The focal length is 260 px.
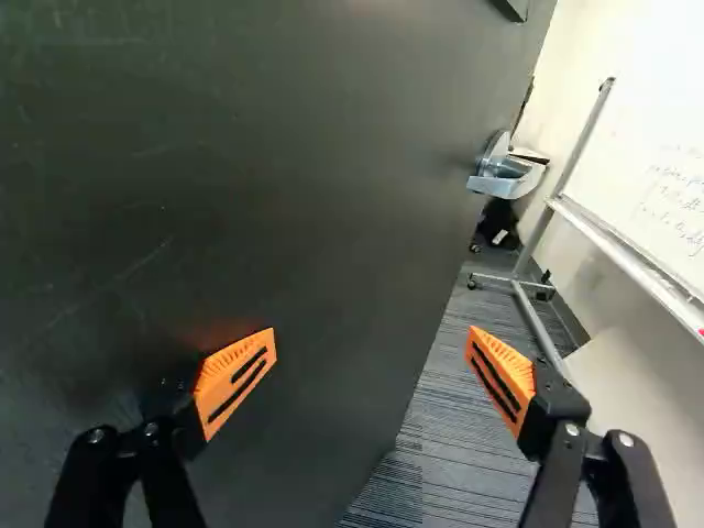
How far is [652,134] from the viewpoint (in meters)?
0.922

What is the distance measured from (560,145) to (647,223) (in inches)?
57.48

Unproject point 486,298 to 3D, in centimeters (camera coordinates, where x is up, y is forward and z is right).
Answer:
(-15.1, 177.0, 84.8)

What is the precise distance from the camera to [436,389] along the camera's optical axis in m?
1.180

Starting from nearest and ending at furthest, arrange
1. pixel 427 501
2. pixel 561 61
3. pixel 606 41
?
pixel 427 501
pixel 606 41
pixel 561 61

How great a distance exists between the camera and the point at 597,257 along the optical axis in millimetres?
1434

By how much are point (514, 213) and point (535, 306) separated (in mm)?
1153

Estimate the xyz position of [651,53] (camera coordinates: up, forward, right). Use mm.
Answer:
(886, 967, 1152)

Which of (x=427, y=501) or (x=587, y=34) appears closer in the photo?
(x=427, y=501)

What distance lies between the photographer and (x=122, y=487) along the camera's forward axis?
9.3 cm

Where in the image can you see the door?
(274, 220)

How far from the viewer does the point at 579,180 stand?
4.274ft

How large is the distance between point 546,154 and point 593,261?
1.185m

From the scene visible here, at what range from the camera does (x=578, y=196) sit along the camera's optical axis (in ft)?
4.229

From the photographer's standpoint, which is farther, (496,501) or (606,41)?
(606,41)

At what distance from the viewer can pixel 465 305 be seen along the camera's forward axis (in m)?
1.693

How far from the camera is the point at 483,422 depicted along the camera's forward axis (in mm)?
1076

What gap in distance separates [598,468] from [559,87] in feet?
10.000
